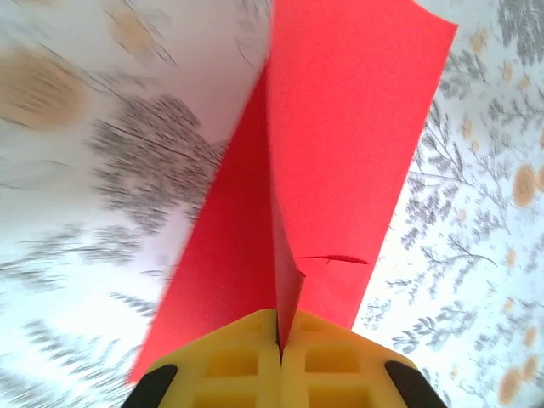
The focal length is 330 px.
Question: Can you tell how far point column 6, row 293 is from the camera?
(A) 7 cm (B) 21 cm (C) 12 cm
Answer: (C) 12 cm

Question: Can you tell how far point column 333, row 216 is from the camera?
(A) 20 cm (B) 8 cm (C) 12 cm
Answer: (A) 20 cm

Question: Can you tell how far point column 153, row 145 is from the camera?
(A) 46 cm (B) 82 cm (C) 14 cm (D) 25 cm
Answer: (C) 14 cm

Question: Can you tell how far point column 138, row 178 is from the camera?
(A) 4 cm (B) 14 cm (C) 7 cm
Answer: (B) 14 cm

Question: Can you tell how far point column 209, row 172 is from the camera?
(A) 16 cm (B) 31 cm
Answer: (A) 16 cm

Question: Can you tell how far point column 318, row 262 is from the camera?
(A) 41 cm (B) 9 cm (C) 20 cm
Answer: (C) 20 cm

